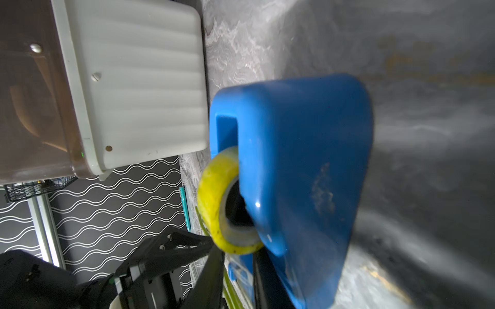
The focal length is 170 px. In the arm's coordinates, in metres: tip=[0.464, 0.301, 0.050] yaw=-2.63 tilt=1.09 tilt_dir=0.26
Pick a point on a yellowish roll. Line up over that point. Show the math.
Yellowish roll: pixel (238, 239)
Spot straight below the gripper: (294, 227)
Error right in the image ≈ 0.015 m, ignoring height (the point only appears left of the landing spot because of the viewpoint)
Error up in the image ≈ 0.020 m, ignoring height (the point only appears below the landing spot because of the viewpoint)
Image right, in the arm's axes = (cos(yaw), sin(yaw)) = (cos(-2.63), sin(-2.63)) = (-0.872, -0.490)
Image up, in the arm's axes = (-sin(yaw), cos(yaw)) = (0.490, -0.872)
Move = error right × image right + error up × image up = 0.015 × (-0.872, -0.490) + 0.020 × (0.490, -0.872) = (-0.003, -0.025) m
Target = tip + move = (0.464, 0.301) + (-0.003, -0.025) = (0.461, 0.276) m
Length of the move = √((-0.003)² + (-0.025)²) = 0.025 m
Already lined up (within 0.02 m)? 0.025 ≥ 0.02, so no
